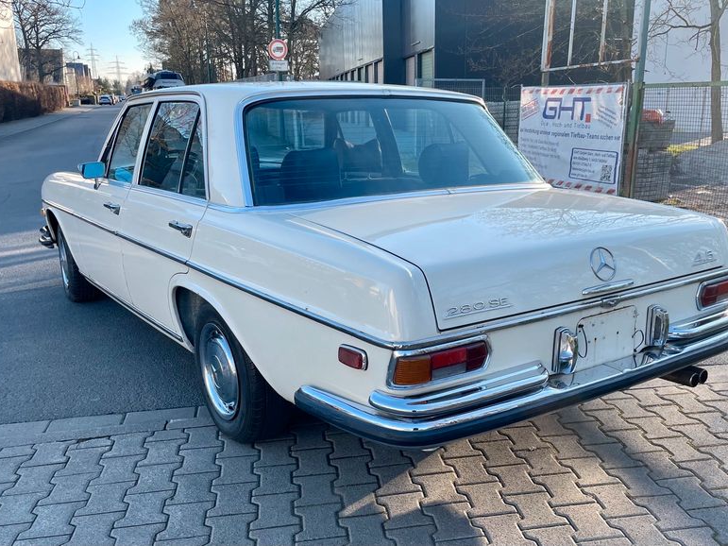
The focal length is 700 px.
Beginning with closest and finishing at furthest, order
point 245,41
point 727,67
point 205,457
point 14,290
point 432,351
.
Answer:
1. point 432,351
2. point 205,457
3. point 14,290
4. point 727,67
5. point 245,41

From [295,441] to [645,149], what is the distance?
7.92 meters

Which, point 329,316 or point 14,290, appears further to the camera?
point 14,290

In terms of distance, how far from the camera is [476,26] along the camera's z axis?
2256 centimetres

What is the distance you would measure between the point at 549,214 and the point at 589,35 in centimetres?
1943

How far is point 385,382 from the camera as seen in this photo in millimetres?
2489

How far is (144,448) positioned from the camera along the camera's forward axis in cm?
360

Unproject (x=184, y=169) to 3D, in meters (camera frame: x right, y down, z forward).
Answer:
(-0.95, -0.55, 3.79)

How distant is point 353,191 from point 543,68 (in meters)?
8.69

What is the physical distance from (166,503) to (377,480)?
3.04 ft

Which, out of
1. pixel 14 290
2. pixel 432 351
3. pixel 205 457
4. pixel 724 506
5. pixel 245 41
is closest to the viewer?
pixel 432 351

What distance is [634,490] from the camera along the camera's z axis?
305 centimetres

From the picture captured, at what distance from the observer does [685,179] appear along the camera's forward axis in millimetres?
10027

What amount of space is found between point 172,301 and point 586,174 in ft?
23.7

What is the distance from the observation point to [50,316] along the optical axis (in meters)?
5.77

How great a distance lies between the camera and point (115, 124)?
16.4 feet

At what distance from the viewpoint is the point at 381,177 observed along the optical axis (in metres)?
3.65

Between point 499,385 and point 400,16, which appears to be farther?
point 400,16

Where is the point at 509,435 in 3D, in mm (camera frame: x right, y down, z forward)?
(745, 834, 3569)

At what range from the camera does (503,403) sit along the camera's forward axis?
259 centimetres

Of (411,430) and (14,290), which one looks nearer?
(411,430)

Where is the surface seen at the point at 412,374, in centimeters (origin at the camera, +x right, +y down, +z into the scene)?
(17, 35, 245)

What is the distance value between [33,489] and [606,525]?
2521mm
